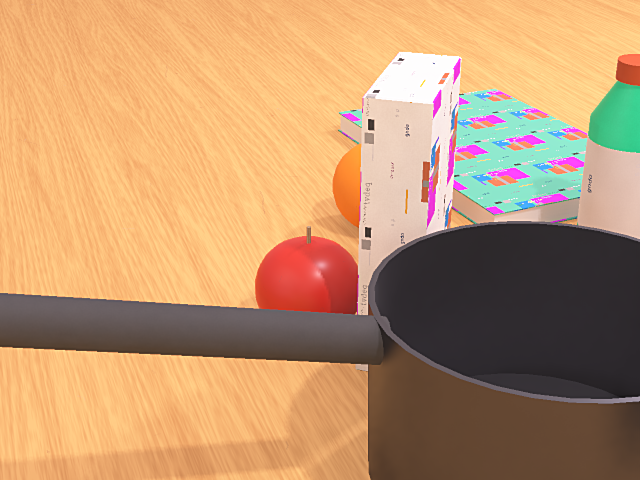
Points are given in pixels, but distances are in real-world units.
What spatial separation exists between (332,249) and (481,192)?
0.703 ft

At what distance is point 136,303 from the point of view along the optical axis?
44.6 cm

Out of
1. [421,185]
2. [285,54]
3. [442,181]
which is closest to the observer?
[421,185]

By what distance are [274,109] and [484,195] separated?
29.7 centimetres

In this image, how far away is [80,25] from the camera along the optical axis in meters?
1.307

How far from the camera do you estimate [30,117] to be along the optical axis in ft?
3.285

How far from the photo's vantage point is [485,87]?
1095 mm

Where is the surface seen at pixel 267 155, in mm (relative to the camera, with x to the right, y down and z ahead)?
(-45, -72, 918)

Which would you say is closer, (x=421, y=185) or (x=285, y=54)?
(x=421, y=185)

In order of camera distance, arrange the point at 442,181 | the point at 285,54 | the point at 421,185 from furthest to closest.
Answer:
the point at 285,54
the point at 442,181
the point at 421,185

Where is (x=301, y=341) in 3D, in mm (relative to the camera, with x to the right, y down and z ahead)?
(-8, 43, 460)

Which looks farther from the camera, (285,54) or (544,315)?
(285,54)

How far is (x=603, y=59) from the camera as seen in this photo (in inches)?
46.89

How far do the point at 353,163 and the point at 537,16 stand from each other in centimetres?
70.0

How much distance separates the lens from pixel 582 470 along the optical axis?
432mm

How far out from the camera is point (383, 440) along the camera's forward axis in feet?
1.609

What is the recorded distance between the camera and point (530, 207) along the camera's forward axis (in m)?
0.780

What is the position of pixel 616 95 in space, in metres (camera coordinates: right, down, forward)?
(0.195, -0.095, 0.711)

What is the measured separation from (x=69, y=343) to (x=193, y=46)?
0.834 m

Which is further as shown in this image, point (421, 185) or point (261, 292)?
point (261, 292)

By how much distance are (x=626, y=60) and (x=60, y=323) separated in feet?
1.435

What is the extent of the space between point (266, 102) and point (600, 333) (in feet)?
1.775

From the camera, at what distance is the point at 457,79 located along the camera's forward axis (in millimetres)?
605
